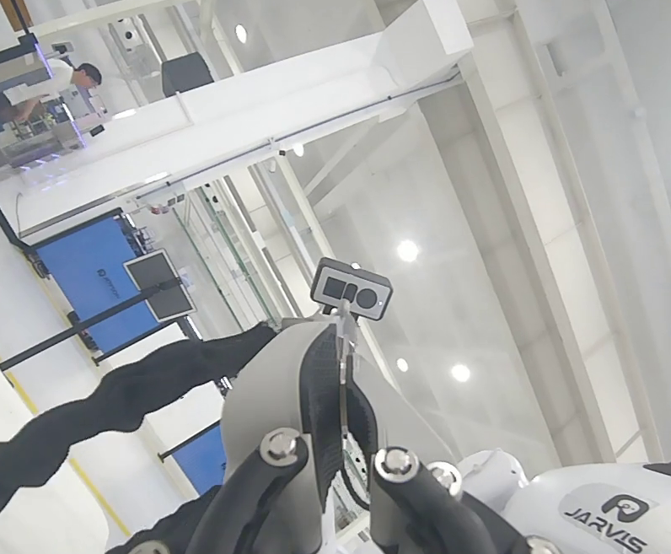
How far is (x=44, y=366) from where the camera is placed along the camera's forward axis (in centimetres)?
318.0

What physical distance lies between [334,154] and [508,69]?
2214mm

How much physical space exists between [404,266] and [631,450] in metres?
3.562

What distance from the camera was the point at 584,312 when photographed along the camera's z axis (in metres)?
4.264

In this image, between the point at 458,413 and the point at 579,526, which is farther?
the point at 458,413

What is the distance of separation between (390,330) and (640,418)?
3279mm

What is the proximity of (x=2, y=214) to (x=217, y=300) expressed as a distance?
101.24 inches

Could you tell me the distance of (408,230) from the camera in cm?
530.9

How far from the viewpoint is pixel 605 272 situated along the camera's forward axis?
4.257m

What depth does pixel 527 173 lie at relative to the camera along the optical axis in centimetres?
420.3

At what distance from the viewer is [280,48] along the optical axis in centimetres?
553.0

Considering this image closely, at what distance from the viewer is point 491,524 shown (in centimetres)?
7.3

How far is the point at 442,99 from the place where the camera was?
4770 mm

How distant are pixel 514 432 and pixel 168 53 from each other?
661.9cm

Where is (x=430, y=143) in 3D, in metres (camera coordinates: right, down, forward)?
(1.080, -1.495, 4.872)

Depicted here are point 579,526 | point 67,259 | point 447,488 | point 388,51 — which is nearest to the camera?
point 447,488

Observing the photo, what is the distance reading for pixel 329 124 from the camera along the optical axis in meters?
4.713

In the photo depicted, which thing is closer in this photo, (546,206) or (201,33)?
(546,206)

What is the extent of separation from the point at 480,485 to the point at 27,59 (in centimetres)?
392.0

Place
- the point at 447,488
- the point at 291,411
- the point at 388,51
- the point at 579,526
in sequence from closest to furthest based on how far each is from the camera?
1. the point at 447,488
2. the point at 291,411
3. the point at 579,526
4. the point at 388,51

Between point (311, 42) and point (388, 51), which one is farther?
point (311, 42)

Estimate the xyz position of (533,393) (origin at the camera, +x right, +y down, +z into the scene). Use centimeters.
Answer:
(255.5, 147.2, 495.4)

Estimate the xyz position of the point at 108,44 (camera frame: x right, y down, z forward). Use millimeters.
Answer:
(-2530, -2579, 4880)
